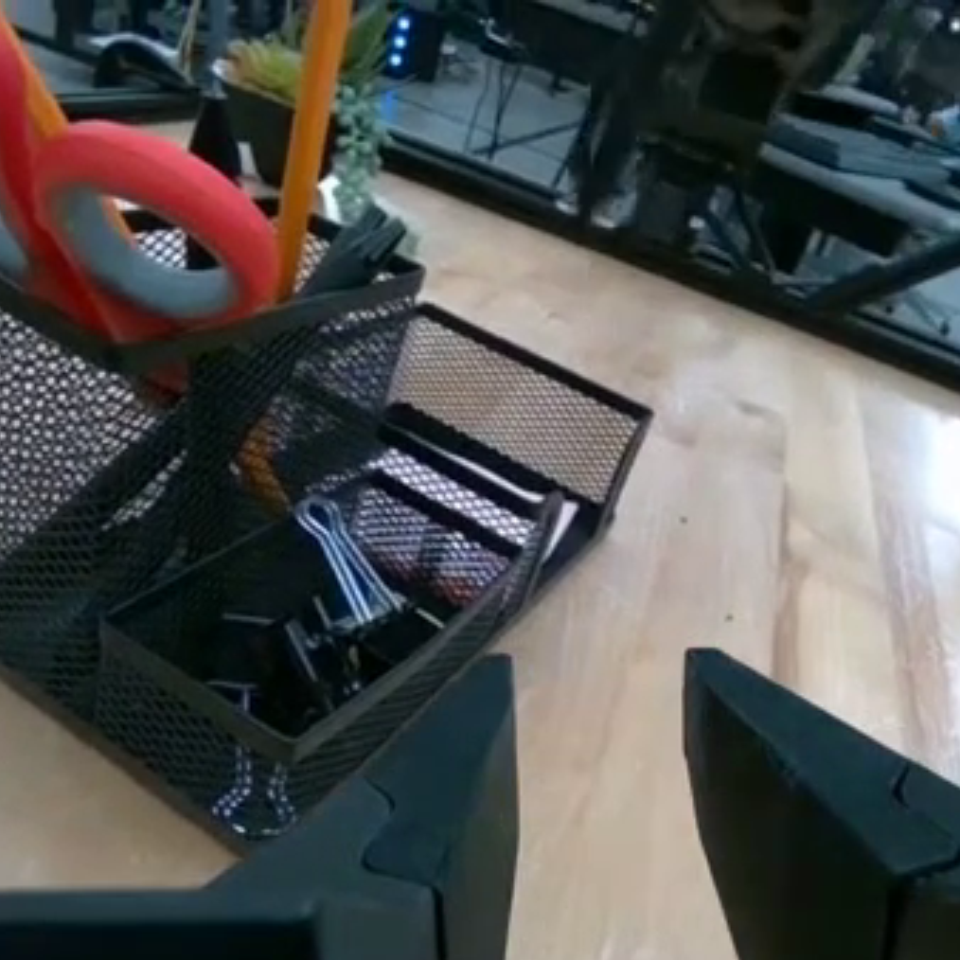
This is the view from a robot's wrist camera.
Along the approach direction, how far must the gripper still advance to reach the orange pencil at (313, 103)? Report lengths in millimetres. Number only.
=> 109
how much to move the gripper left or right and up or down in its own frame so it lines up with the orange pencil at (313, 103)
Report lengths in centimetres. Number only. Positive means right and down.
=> [-5.0, -7.2]
